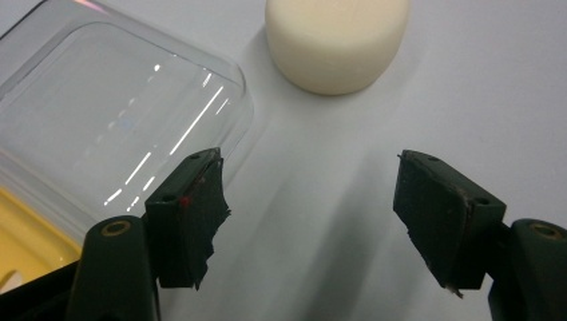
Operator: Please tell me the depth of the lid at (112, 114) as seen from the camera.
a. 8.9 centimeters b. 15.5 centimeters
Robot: b. 15.5 centimeters
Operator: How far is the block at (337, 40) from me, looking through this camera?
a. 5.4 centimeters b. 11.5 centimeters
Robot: b. 11.5 centimeters
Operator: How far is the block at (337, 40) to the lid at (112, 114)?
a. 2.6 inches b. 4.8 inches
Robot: b. 4.8 inches
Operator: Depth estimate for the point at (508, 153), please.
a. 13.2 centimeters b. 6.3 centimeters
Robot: a. 13.2 centimeters
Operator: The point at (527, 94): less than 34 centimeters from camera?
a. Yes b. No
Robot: a. Yes
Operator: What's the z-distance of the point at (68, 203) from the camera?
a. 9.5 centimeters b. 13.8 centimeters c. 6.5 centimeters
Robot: b. 13.8 centimeters
